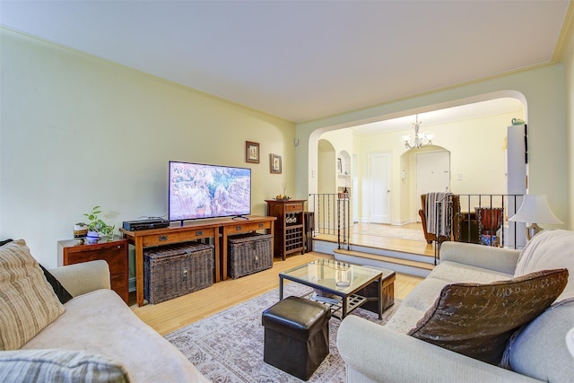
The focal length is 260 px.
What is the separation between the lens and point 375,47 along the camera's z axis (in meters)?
2.54

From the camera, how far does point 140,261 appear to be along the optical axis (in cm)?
263

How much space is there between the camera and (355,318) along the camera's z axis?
3.62 feet

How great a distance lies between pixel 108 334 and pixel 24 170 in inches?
82.6

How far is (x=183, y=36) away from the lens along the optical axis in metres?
2.33

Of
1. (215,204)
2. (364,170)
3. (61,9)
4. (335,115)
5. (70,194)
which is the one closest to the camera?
(61,9)

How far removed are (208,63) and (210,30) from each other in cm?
58

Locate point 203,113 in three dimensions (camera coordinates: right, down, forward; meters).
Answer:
(-1.21, -1.12, 3.70)

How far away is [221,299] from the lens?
2.77 meters

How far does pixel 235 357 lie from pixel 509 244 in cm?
381

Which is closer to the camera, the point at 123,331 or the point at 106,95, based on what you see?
the point at 123,331

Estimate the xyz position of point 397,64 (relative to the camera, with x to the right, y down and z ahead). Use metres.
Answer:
(1.23, -1.42, 2.86)

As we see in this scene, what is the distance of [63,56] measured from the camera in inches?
101

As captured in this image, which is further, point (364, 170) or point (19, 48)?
point (364, 170)

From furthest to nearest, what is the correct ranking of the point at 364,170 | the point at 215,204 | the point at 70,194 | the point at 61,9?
the point at 364,170 > the point at 215,204 > the point at 70,194 > the point at 61,9

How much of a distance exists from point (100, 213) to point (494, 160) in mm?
7102

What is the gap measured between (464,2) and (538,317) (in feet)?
7.14

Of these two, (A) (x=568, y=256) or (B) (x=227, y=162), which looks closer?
(A) (x=568, y=256)

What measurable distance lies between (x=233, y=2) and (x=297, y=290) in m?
2.81

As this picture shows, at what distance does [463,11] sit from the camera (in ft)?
6.66

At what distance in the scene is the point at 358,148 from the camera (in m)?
7.42

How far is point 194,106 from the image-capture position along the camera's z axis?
3.58 m

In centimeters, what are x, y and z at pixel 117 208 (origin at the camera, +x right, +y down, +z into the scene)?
(-193, 19, 291)
